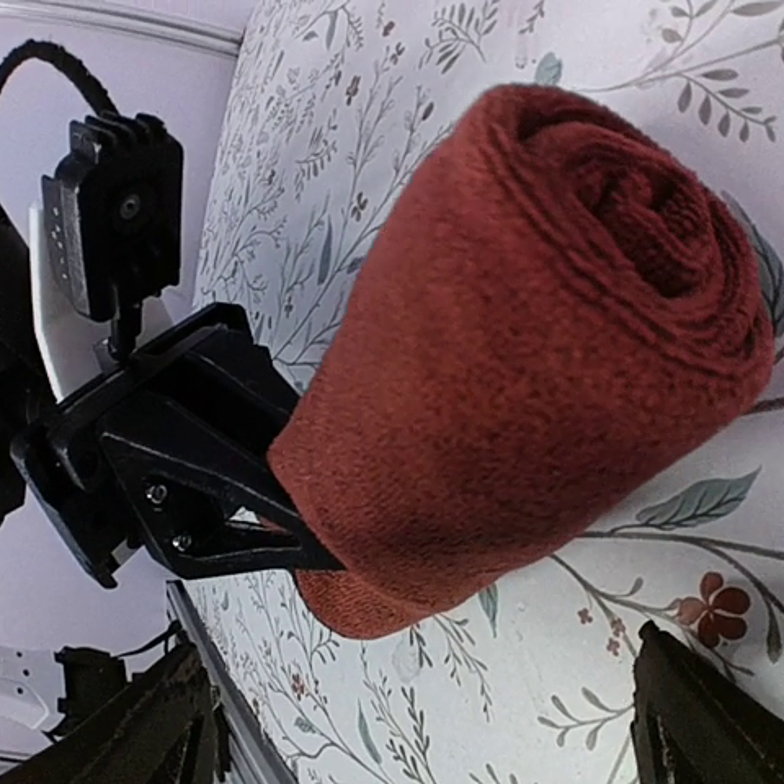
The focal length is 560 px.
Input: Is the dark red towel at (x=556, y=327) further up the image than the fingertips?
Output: yes
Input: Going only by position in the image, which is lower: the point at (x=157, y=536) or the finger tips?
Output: the finger tips
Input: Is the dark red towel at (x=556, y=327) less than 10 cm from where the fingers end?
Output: yes
